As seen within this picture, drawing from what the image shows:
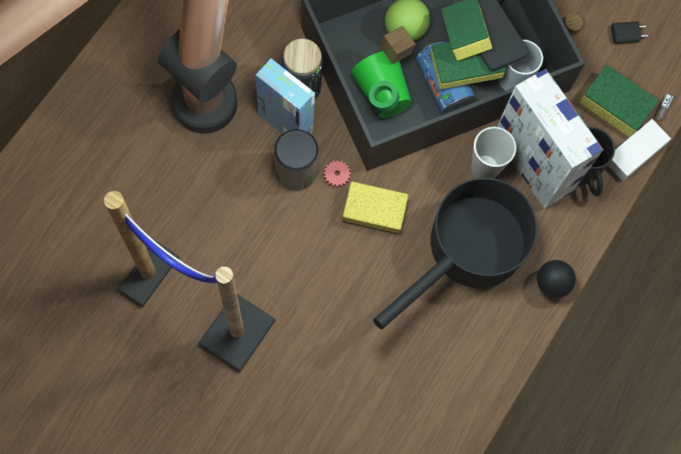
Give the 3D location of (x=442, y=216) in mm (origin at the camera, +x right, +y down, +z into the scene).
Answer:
(177, -19, 2018)

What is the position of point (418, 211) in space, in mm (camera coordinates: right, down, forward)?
(135, -28, 2023)

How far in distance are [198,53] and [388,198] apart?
41.7cm

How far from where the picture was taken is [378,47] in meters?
2.106

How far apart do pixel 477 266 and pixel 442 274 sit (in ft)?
0.403

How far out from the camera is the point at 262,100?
1.980 meters

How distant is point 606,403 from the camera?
2.797 metres

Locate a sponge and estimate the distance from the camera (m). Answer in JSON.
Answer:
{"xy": [374, 208], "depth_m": 1.987}

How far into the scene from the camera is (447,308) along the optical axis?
197.5cm

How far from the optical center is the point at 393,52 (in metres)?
1.974

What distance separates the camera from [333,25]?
211.5 cm

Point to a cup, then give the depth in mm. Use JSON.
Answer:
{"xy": [492, 152], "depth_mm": 2034}

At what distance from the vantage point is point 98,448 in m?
1.885

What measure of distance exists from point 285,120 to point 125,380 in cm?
51.2

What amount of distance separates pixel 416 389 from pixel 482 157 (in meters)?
0.429

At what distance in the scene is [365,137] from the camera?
1.939 m

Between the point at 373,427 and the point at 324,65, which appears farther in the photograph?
the point at 324,65
